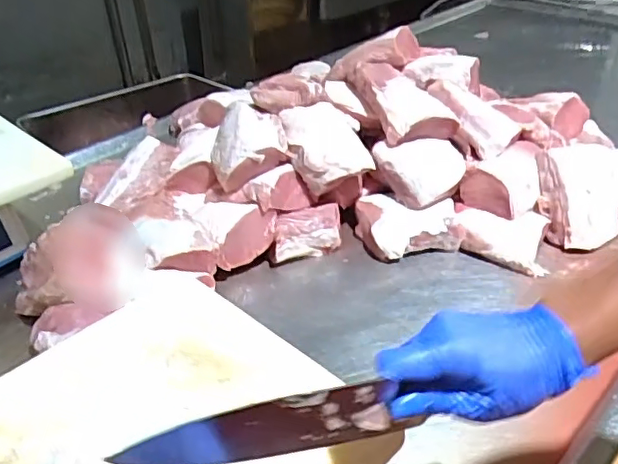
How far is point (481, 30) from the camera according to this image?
2073 mm

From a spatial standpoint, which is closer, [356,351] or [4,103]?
[356,351]

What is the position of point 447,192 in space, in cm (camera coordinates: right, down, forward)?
(22.8, -6.5, 95.3)

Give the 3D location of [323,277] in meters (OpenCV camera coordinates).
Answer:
(0.023, 0.073, 0.930)

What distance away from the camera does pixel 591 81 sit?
1.546 metres

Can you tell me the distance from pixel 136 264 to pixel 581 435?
0.609m

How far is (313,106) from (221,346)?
1.713 feet

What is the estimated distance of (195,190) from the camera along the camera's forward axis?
1.012 m

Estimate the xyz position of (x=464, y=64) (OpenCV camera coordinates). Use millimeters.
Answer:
(291, -313, 1085)

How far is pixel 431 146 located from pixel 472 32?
1331 millimetres

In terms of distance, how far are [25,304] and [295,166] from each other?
0.455 metres

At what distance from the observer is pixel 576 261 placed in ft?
3.075

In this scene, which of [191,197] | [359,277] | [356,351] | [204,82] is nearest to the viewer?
[356,351]

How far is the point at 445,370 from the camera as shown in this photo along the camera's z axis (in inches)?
14.42

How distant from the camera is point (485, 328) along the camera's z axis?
392 millimetres

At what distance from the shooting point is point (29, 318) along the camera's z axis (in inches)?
33.59

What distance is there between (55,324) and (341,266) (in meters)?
0.427

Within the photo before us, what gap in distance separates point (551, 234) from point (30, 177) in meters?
0.839

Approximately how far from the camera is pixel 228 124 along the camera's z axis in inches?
38.27

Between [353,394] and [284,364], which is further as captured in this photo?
[284,364]

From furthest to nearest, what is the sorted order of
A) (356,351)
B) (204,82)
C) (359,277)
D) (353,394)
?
(204,82) → (359,277) → (356,351) → (353,394)

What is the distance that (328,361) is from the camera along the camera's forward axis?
744 millimetres
